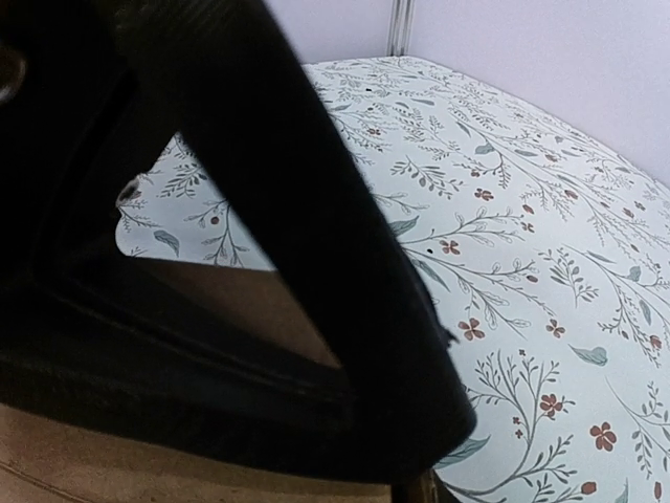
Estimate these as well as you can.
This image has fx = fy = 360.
<question>Give me the range from the camera to the surface at (469, 106). Report lengths in centimetres. Leave out the unit.</question>
<answer>43.0</answer>
<question>Who is nearer to the camera, the surface at (484, 187) or the surface at (531, 83)?</question>
<answer>surface at (484, 187)</answer>
<question>Report the depth value at the surface at (532, 462). Report lengths in centimetres. Leave out the unit.</question>
<answer>12.0</answer>
<question>I want the one farther from the camera, the surface at (228, 235) or the surface at (194, 352).</question>
<answer>surface at (228, 235)</answer>
<question>How much distance separates the camera from the surface at (634, 312) (centimetres)? Leave out the unit.</question>
<answer>18.3</answer>
